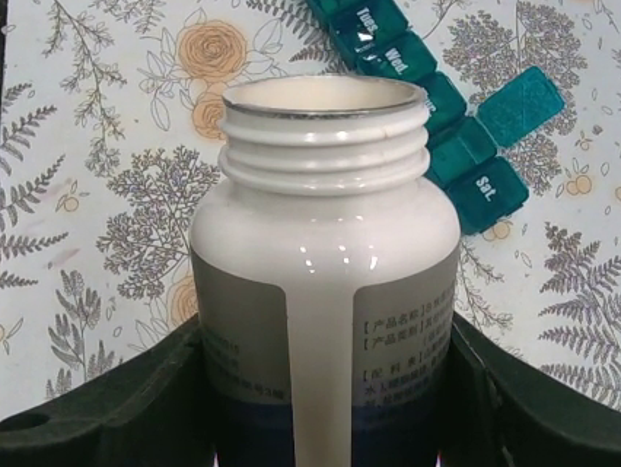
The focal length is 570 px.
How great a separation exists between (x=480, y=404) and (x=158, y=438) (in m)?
0.052

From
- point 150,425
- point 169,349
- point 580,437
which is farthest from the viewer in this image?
point 169,349

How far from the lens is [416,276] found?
9.2 centimetres

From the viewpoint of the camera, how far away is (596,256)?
12.43 inches

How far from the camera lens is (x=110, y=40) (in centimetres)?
32.9

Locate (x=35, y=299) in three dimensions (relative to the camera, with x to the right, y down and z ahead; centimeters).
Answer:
(-13.7, 3.3, 29.0)

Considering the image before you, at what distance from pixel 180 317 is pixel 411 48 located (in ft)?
0.621

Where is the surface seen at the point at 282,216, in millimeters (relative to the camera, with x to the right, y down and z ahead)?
(-4, -3, 91)

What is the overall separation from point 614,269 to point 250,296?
0.941 feet

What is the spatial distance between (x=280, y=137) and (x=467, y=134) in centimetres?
24.1

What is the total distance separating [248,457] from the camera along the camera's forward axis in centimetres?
10.7

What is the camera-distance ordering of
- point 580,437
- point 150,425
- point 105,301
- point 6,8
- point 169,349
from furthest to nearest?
point 6,8, point 105,301, point 169,349, point 150,425, point 580,437

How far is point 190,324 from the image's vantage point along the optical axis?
12.6 centimetres

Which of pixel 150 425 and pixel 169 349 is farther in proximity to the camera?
pixel 169 349

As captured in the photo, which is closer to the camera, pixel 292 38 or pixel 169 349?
pixel 169 349

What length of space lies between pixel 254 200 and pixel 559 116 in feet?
0.975

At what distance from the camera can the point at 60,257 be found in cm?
29.6

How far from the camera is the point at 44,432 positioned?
0.068m

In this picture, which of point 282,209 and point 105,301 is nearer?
point 282,209

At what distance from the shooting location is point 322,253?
0.289ft

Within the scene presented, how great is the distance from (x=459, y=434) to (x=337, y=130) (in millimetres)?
64

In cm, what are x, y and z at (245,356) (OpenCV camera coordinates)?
(-1.1, 2.1, 9.7)

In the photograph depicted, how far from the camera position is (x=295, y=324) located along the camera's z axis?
91 millimetres
